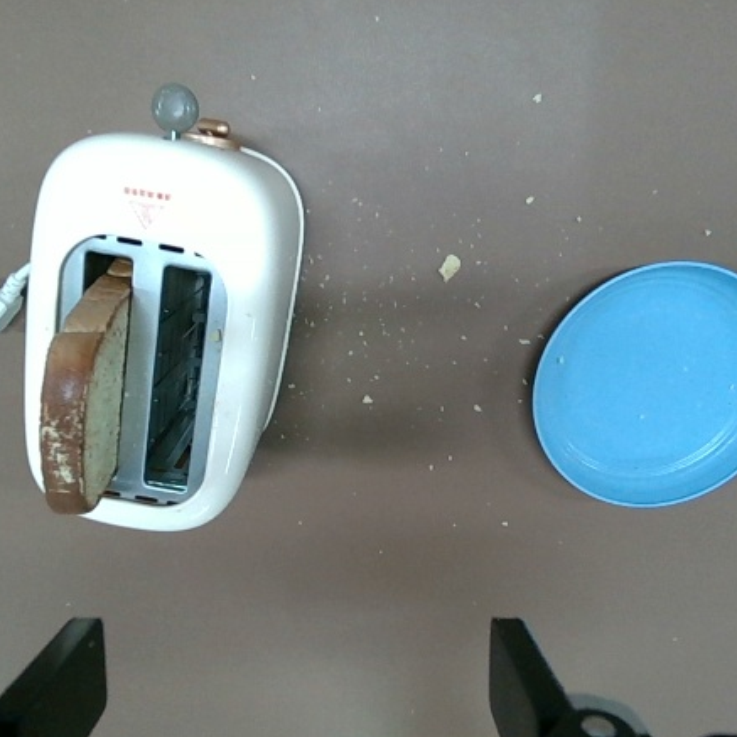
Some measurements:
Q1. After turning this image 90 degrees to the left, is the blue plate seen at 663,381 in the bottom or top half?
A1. top

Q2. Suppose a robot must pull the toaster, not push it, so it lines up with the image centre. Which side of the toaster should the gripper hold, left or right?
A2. right

